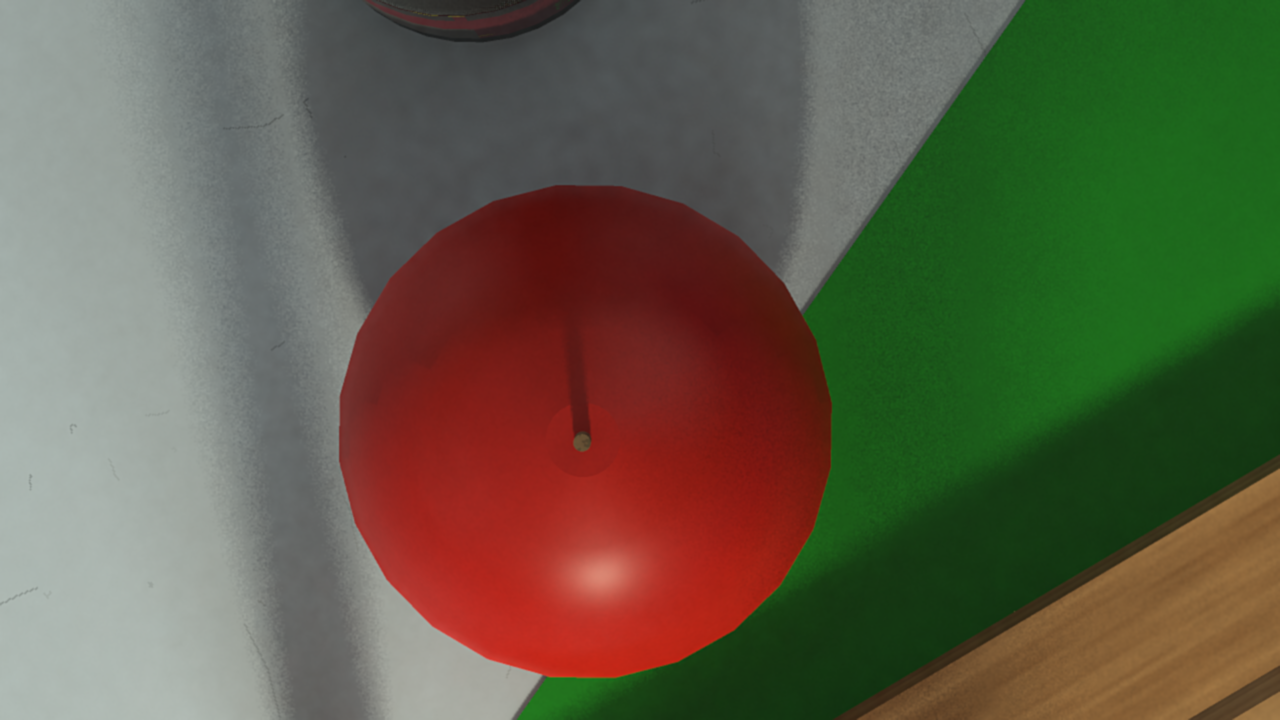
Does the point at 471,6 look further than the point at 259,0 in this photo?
No

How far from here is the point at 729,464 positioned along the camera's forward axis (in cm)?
64.9

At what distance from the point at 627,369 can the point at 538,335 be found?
1.4 cm

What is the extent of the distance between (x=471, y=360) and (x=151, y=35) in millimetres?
100

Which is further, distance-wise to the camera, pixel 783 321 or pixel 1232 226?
pixel 1232 226

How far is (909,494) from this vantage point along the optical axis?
2.342ft

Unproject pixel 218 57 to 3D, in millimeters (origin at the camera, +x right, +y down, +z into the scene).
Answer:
(-68, -49, 713)

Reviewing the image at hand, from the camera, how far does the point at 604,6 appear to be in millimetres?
713

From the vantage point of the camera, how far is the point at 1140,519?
0.714 m

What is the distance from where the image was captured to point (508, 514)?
646 mm

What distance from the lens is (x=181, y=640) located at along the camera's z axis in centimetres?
71.5

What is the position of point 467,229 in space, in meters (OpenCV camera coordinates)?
(-0.026, -0.020, 0.665)

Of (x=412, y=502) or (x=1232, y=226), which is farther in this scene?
(x=1232, y=226)

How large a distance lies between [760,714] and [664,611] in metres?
0.065

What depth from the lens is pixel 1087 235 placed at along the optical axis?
0.713 metres

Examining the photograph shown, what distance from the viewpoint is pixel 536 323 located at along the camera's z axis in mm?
646

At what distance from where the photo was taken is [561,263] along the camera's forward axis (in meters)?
0.651

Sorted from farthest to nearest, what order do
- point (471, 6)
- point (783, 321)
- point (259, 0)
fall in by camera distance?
point (259, 0) → point (783, 321) → point (471, 6)

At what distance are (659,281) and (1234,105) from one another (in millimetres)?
116

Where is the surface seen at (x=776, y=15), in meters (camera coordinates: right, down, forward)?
(0.022, -0.056, 0.713)

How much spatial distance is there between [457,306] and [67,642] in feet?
0.347

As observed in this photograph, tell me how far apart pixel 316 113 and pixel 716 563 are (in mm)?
112

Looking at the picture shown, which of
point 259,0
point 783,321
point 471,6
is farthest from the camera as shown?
point 259,0
